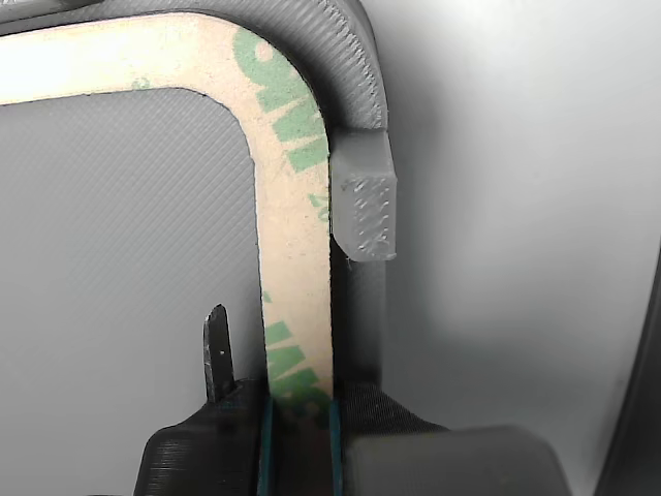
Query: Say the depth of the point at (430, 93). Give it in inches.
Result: 6.1
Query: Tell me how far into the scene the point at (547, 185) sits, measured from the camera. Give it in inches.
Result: 6.5
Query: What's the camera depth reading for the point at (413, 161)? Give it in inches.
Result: 6.4
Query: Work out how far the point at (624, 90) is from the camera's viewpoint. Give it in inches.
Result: 6.1
